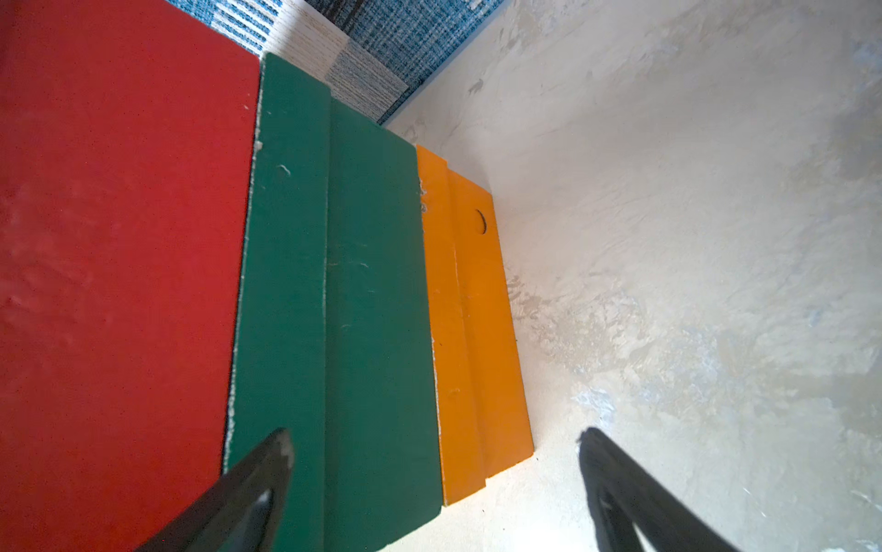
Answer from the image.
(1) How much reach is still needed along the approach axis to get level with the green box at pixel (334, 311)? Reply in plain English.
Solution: 8.1 cm ahead.
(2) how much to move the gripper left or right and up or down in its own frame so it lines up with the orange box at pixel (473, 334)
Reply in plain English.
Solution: Aligning the claw with the orange box at pixel (473, 334) in the tool frame takes 2.9 cm to the right and 7.0 cm down.
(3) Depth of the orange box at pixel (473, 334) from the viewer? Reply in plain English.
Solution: The camera is 25.9 cm from the orange box at pixel (473, 334).
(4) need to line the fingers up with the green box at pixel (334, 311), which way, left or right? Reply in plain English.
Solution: Should be left.
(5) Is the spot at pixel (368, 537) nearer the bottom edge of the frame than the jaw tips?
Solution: Yes.
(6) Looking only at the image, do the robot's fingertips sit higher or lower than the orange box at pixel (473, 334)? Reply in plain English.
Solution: In the image, the robot's fingertips appear lower than the orange box at pixel (473, 334).
